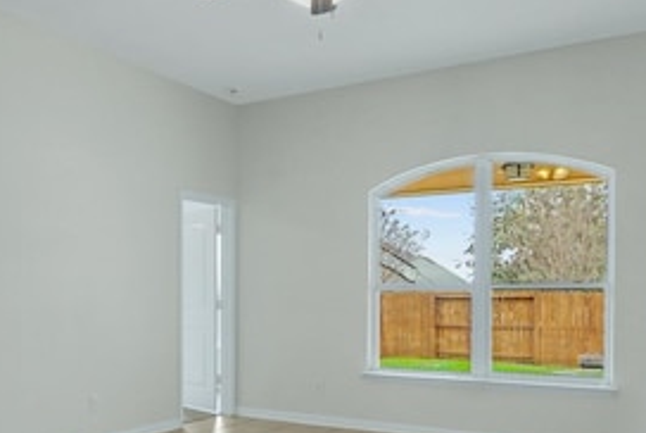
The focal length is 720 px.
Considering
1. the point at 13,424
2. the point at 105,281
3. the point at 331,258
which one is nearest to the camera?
the point at 13,424

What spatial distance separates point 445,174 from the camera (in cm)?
654

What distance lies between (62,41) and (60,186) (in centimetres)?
105

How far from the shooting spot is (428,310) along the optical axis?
21.4 ft

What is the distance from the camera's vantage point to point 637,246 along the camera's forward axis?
5.74m

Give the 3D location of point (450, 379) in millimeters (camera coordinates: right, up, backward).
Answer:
(992, -1351, -6138)

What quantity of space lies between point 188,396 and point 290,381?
1265 mm

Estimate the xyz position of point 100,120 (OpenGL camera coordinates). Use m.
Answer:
(-1.73, 0.75, -5.46)

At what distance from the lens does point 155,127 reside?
6.07 metres

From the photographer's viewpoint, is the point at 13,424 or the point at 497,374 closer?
the point at 13,424

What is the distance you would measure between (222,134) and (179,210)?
1036 mm

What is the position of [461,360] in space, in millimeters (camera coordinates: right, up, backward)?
(1110, -1227, -6329)

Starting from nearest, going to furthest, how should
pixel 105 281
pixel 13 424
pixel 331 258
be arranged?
pixel 13 424 < pixel 105 281 < pixel 331 258

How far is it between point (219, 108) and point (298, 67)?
112 centimetres

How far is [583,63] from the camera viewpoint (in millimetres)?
6010

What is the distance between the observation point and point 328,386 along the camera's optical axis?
652 centimetres

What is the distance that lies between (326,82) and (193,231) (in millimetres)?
1906

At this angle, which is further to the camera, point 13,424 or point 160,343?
point 160,343

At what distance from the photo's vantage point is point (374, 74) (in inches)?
256

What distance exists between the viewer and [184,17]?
16.2 feet

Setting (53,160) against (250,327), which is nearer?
(53,160)

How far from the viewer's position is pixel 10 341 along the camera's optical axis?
14.6 feet

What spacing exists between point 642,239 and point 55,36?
441 centimetres
